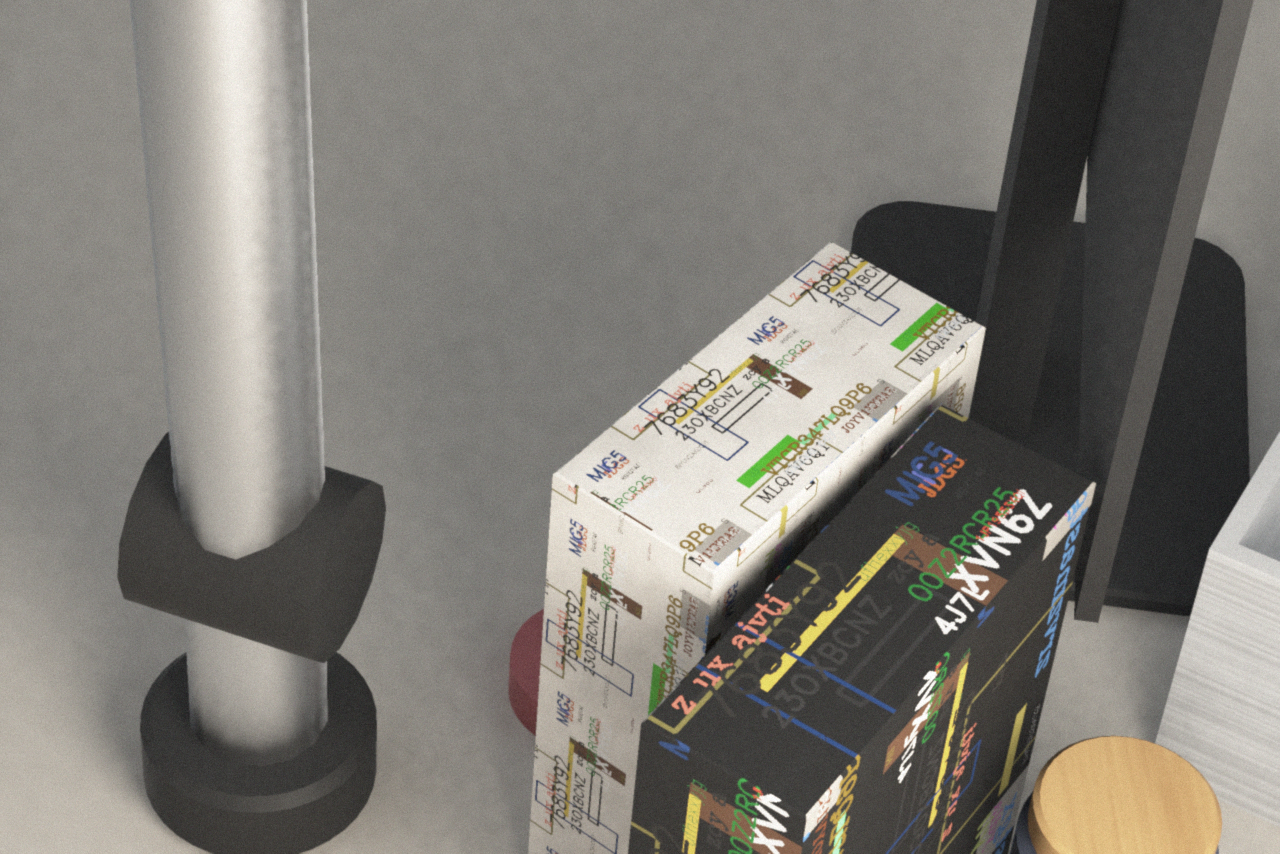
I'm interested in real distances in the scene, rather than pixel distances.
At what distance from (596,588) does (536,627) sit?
19.3cm

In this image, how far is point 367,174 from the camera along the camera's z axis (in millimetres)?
1402

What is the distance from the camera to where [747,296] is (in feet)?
4.466

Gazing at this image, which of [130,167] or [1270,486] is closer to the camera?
[1270,486]

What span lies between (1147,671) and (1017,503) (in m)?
0.253

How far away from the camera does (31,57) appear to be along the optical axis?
4.737 ft

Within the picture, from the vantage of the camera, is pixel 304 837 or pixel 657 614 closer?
pixel 657 614

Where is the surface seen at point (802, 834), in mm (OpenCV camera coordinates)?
(46, 116, 906)

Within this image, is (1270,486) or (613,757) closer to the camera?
(613,757)

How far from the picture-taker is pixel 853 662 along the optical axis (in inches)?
37.13

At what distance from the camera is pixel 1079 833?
100.9cm

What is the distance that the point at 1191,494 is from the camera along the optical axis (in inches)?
50.40

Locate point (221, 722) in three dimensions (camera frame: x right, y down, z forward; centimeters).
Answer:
(-14.5, 10.2, 110.7)

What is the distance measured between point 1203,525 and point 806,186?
0.839 feet

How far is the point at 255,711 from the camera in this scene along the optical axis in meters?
1.099

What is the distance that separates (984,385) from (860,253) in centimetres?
11.3

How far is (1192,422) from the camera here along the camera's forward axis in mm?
1310
